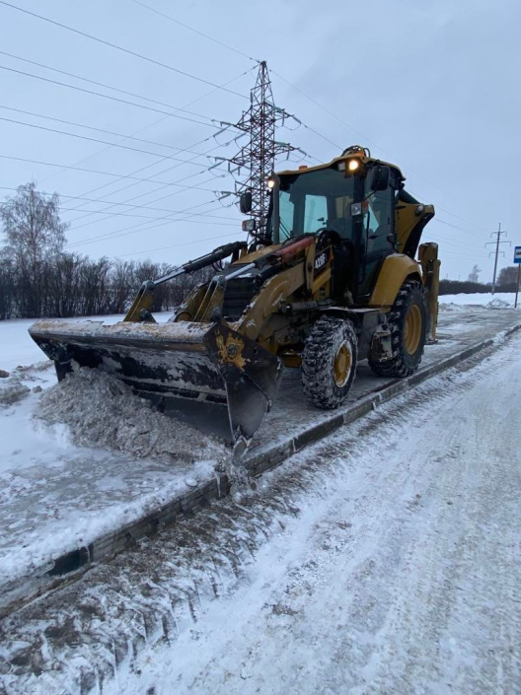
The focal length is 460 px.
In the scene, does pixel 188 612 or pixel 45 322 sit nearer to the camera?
pixel 188 612

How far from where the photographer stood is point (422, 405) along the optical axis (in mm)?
5202

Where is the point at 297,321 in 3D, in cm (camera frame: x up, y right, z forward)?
(25, 36, 478)

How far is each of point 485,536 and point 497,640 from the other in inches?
31.0

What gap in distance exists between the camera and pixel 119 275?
1715 centimetres

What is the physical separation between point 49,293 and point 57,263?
132cm

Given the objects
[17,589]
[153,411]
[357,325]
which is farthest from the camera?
[357,325]

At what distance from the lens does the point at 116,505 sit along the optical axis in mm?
2611

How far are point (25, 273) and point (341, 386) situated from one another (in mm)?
13978

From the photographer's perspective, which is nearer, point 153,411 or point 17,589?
point 17,589

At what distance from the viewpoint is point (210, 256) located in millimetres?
5300

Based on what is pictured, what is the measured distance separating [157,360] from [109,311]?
13.8 meters

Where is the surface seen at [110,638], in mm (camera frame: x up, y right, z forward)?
(-1178, -611, 1781)

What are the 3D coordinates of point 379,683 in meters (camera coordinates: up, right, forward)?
(-1.23, 0.43, 1.66)

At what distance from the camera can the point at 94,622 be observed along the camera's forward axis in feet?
6.08

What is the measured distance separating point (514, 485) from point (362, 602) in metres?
1.74

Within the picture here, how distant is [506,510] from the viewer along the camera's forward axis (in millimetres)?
2874

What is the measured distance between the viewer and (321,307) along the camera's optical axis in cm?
493

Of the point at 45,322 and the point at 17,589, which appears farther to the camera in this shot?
the point at 45,322

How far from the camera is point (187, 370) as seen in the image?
3605 mm

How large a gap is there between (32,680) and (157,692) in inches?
18.0

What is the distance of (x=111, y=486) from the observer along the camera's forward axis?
2916mm

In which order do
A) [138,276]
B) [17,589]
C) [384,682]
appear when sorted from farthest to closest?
[138,276] → [17,589] → [384,682]
